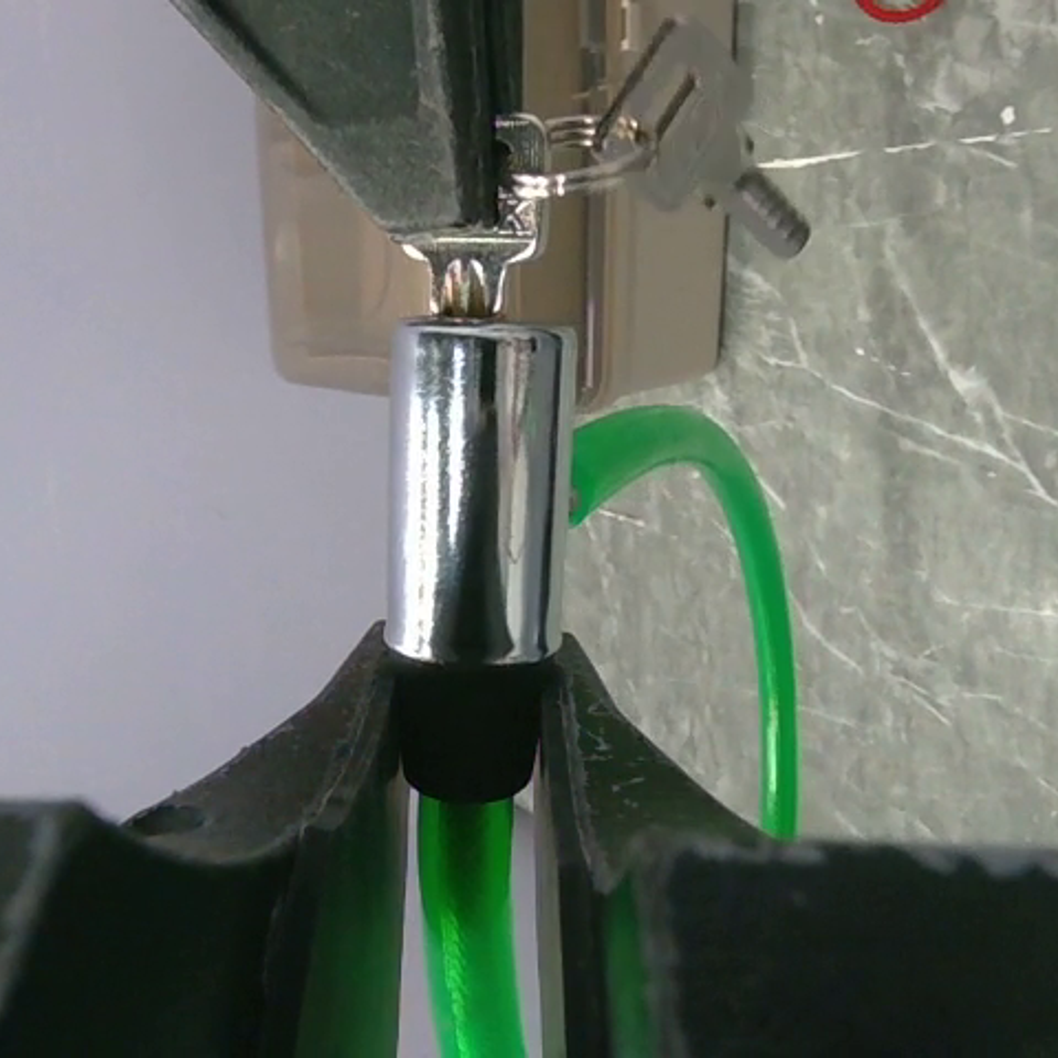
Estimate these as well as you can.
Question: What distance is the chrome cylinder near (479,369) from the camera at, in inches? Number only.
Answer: 4.0

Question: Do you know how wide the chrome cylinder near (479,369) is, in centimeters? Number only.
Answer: 2.0

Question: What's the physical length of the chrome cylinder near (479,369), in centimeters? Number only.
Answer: 3.8

